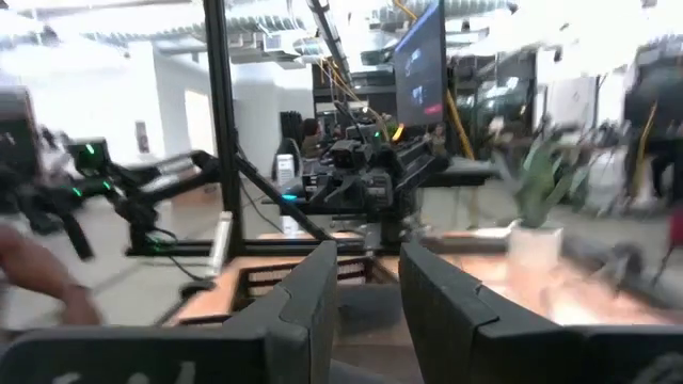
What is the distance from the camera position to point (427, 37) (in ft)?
3.737

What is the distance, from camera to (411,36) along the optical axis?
131.5 cm

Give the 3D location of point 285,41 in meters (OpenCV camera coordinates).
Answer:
(-0.738, -2.118, 4.768)

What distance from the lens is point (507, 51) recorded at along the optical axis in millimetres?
4640

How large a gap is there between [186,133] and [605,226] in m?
5.274

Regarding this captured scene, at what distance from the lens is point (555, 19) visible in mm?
4378

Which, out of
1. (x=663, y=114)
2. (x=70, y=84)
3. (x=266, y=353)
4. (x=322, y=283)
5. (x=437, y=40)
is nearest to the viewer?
(x=266, y=353)

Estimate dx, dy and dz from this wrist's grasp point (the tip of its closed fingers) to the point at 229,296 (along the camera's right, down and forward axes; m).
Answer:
(-0.202, 0.160, 0.497)

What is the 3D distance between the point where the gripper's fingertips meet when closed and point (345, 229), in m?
0.844

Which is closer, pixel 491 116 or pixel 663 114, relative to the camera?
pixel 663 114

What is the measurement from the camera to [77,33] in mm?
4310

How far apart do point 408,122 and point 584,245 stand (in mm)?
920

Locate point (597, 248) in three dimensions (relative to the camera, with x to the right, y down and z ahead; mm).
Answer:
(477, 99, 633)

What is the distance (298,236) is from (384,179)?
385 millimetres

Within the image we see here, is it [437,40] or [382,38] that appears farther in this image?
[382,38]

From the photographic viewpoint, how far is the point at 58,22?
4.209 meters

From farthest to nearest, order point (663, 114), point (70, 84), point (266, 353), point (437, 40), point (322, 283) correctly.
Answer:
point (70, 84)
point (663, 114)
point (437, 40)
point (322, 283)
point (266, 353)

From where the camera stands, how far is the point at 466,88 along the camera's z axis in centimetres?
486.5

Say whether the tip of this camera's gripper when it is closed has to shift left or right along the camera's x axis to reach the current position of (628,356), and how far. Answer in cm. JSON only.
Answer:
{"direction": "right", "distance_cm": 2.0}

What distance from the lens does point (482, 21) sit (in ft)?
15.275

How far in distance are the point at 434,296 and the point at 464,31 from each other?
5431mm

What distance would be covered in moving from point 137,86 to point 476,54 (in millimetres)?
4674

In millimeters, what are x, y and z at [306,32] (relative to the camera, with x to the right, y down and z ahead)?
(-442, -2230, 4755)

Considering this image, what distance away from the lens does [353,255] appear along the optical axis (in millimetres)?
797

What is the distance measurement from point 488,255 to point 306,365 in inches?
30.73

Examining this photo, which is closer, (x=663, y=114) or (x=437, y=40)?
(x=437, y=40)

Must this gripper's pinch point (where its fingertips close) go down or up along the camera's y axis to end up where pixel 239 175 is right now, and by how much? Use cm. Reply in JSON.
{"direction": "up", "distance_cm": 6.2}
